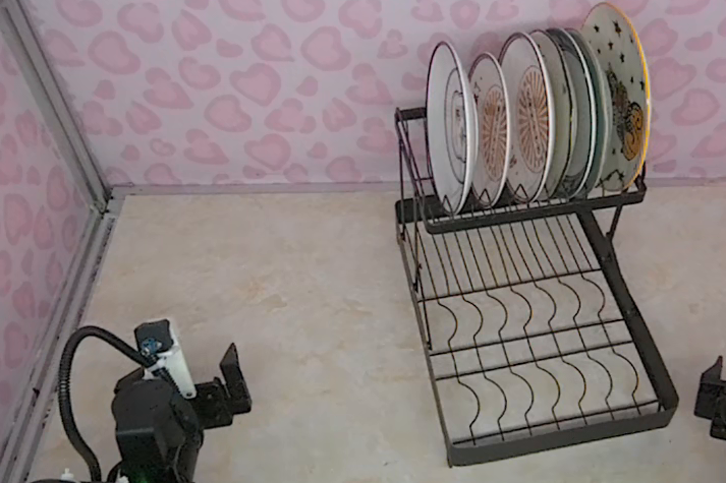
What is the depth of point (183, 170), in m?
1.25
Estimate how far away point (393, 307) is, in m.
1.08
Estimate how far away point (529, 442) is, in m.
0.93
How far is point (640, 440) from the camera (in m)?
0.94
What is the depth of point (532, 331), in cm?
103.7
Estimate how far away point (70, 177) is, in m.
1.20
